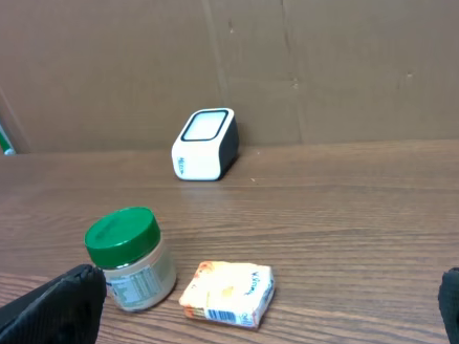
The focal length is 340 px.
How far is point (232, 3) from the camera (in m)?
0.582
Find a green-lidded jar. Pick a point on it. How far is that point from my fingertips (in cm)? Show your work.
Where the fingertips would meet: pixel (278, 284), depth ≈ 9.5 cm
Green-lidded jar: pixel (127, 249), depth ≈ 30.6 cm
Forward = object depth − fingertip depth = 30.6 − 9.5 = 21.1 cm
Right of the fingertips ≈ -13.7 cm
Down from the fingertips ≈ 4.7 cm
Total distance = √(forward² + right² + down²) = √(21.1² + (-13.7)² + 4.7²) = 25.6 cm
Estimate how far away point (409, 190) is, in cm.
46.0
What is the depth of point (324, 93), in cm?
60.8
